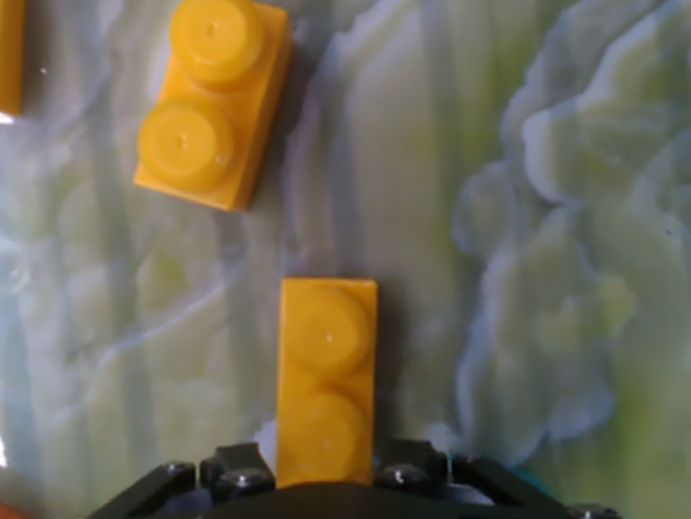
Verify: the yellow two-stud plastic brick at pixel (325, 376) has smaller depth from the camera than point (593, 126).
Yes

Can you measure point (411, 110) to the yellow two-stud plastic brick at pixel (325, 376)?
0.098 m

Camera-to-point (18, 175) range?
0.277 m

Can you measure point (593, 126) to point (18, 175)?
0.198 m

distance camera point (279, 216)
0.280 m

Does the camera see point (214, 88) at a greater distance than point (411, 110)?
No

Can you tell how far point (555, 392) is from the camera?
0.283 m

